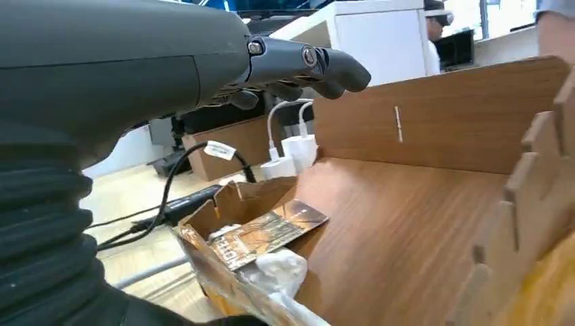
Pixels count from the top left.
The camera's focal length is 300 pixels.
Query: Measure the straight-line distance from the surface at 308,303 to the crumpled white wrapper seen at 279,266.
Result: around 3 cm
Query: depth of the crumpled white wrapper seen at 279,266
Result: around 18 cm
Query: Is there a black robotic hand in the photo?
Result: Yes, there is.
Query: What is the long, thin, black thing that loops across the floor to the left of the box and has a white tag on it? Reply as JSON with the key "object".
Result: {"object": "cable"}
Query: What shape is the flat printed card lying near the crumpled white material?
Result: The card is rectangular.
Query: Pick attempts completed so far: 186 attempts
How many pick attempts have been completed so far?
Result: So far, 186 attempts have been completed.
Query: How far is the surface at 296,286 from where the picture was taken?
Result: around 17 cm
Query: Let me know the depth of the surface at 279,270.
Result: around 17 cm
